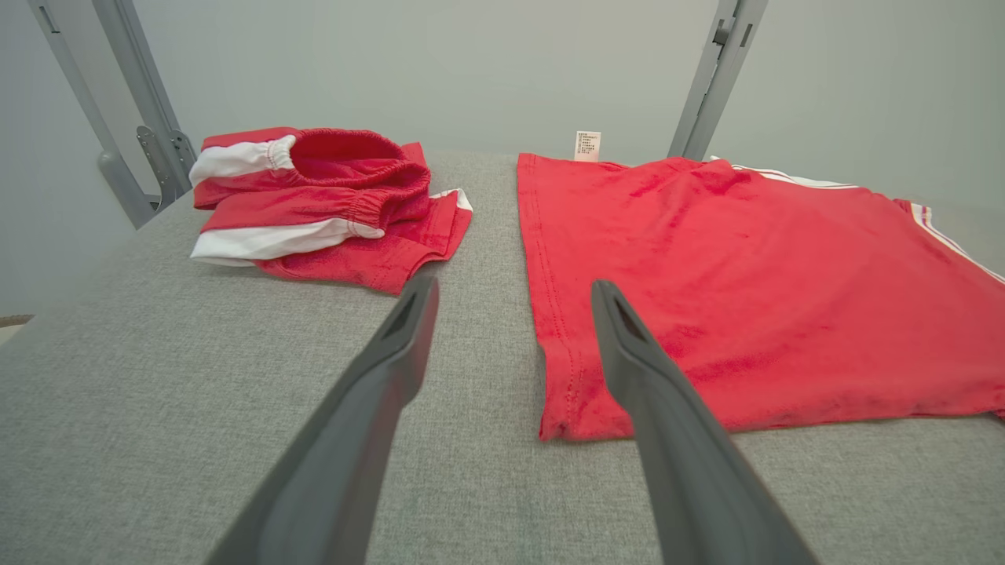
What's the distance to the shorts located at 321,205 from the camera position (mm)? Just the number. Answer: 226
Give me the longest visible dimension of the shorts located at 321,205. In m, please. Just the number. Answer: 0.200
